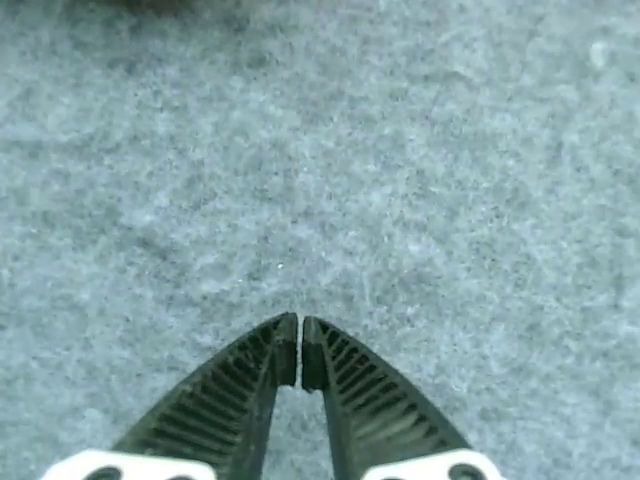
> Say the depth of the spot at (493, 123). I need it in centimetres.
Approximately 14.6 centimetres.
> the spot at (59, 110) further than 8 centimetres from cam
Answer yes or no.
Yes.
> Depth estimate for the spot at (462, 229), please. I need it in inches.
Approximately 5.5 inches.
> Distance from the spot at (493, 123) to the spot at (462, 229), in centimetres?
Approximately 3.6 centimetres.
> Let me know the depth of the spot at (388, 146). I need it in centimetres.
Approximately 14.5 centimetres.
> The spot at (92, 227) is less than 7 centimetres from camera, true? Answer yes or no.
No.
